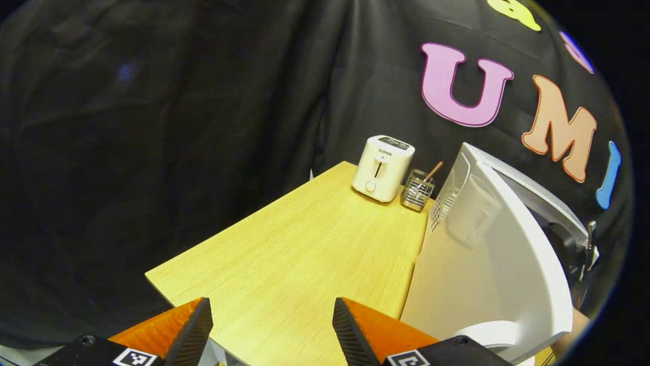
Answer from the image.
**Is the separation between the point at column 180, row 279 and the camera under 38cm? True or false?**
true

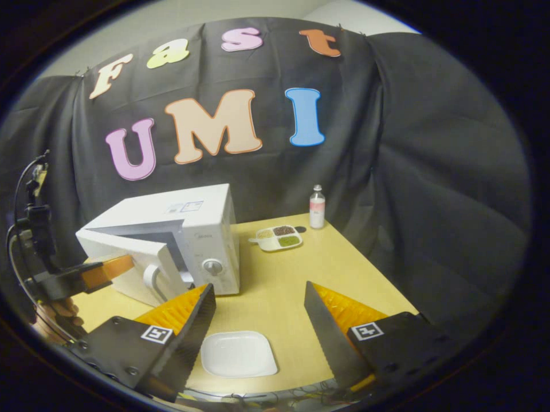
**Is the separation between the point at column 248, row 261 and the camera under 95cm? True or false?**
true

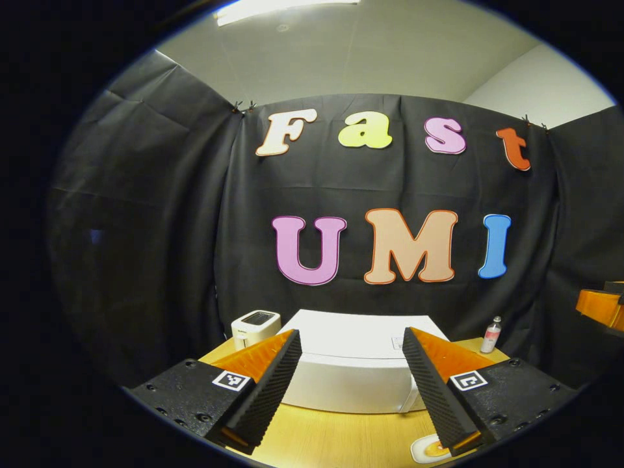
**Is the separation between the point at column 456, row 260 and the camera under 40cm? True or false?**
false

